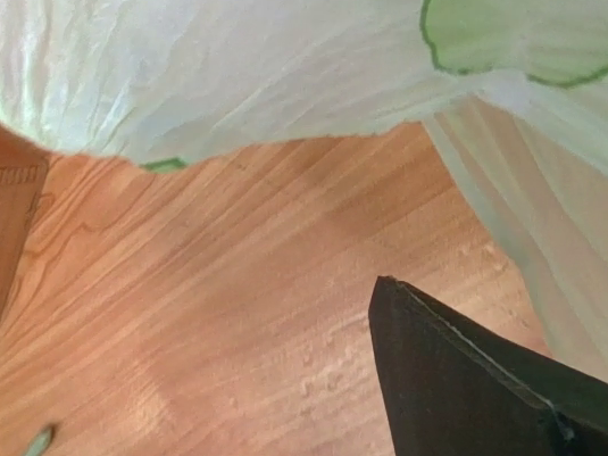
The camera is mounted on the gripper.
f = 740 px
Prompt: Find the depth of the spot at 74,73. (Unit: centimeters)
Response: 16.1

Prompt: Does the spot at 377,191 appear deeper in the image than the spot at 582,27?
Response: Yes

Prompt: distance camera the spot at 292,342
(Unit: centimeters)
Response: 21.8

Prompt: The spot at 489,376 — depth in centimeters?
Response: 9.9

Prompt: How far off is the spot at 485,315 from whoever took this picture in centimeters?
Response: 19.4

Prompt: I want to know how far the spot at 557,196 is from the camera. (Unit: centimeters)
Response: 18.3

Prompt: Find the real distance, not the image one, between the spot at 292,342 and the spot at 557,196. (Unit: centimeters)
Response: 8.2

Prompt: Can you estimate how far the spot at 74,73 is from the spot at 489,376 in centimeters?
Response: 11.2

